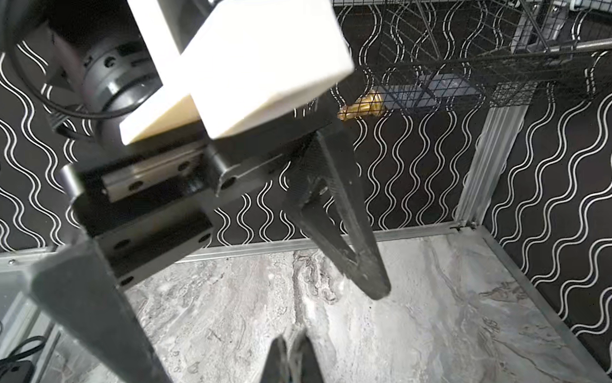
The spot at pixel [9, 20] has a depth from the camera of 12.6 cm.
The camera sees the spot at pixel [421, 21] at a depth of 47.1 cm.
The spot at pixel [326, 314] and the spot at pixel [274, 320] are 7.9 cm apart.
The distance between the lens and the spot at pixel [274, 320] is 49.5 cm.
